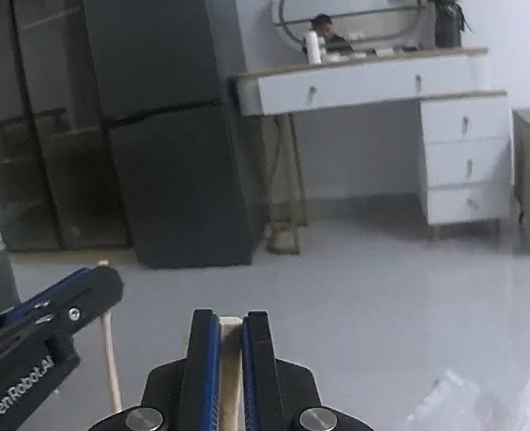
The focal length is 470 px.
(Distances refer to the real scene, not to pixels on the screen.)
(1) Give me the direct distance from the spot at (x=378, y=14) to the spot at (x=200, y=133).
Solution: approx 0.92 m
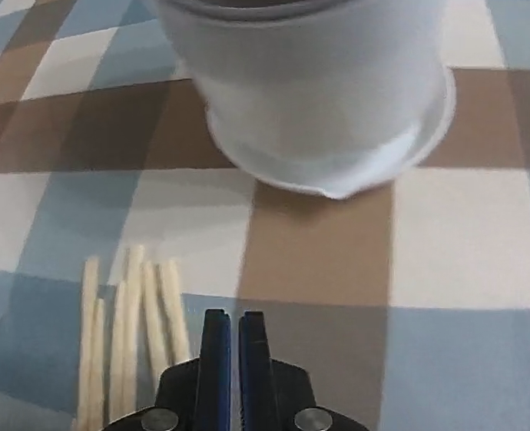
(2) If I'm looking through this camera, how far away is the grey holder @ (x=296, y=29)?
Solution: I'd estimate 0.12 m.
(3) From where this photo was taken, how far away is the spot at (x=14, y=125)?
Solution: Estimated at 0.29 m.
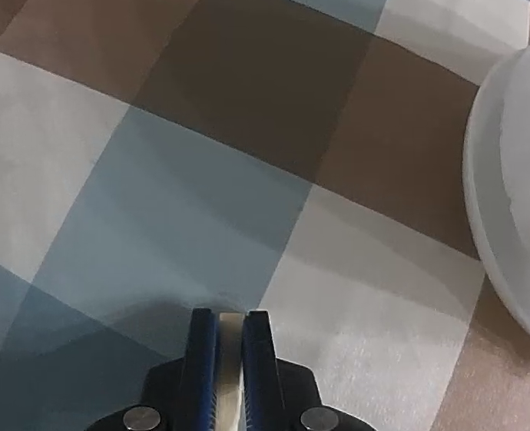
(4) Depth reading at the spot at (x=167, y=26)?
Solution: Somewhere near 0.15 m.
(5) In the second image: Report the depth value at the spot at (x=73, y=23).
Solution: Looks like 0.33 m.
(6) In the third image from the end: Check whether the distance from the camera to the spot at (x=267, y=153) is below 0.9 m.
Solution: No.
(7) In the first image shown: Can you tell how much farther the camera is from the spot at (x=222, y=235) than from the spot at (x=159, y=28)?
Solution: 0.25 m.
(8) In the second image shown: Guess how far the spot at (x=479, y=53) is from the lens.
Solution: Roughly 0.23 m from the viewpoint.
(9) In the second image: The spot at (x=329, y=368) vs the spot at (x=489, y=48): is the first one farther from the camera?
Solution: No.
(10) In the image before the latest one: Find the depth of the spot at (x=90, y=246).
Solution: Roughly 0.22 m.
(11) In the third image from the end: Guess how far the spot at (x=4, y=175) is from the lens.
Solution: I'd estimate 2.03 m.
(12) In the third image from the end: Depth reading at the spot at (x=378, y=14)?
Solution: I'd estimate 1.85 m.
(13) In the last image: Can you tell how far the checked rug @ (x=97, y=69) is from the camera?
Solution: That's 0.15 m.
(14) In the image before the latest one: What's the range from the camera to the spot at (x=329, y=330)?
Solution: Looks like 0.18 m.
